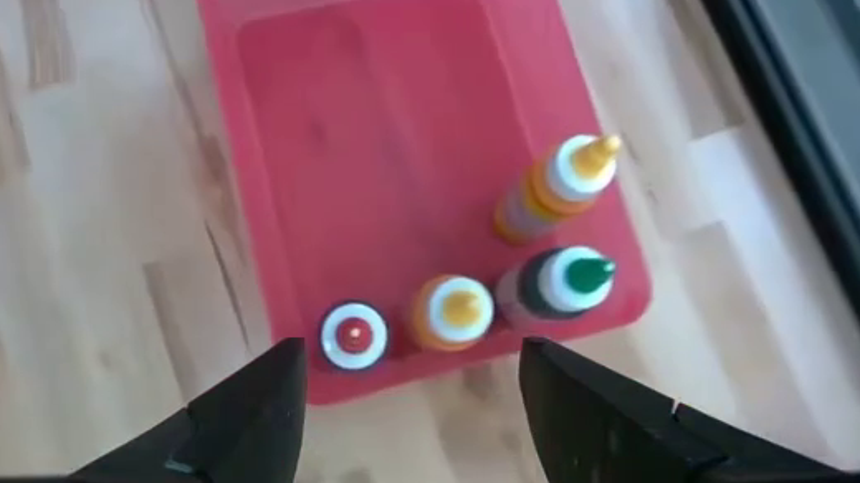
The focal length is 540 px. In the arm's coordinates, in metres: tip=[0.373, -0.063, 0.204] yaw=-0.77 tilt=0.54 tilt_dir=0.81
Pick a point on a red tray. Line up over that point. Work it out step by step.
Red tray: at (404, 88)
Where the gripper would land: (394, 377)
Offset right in the picture ≈ 0.006 m
Offset up in the picture ≈ 0.182 m
Picture right, in the arm's axes = (cos(yaw), sin(yaw)) = (cos(-0.77), sin(-0.77)) = (0.718, -0.696)
Picture up, in the arm's axes = (-sin(yaw), cos(yaw)) = (0.696, 0.718)
Move = offset right * picture right + offset up * picture up = 0.006 * (0.718, -0.696) + 0.182 * (0.696, 0.718) = (0.131, 0.126) m
Target = tip + move = (0.373, -0.063) + (0.131, 0.126) = (0.504, 0.063) m
Distance to move = sqrt(0.131^2 + 0.126^2) = 0.182 m
Lined up before the move (within 0.02 m)? 0.182 >= 0.02, so no
